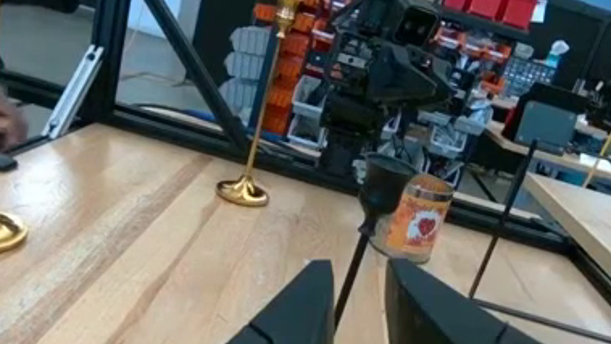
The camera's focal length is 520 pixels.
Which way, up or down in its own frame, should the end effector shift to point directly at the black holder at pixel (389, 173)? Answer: down
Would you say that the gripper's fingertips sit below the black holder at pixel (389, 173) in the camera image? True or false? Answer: true
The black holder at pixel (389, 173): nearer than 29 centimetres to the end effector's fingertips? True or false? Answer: true
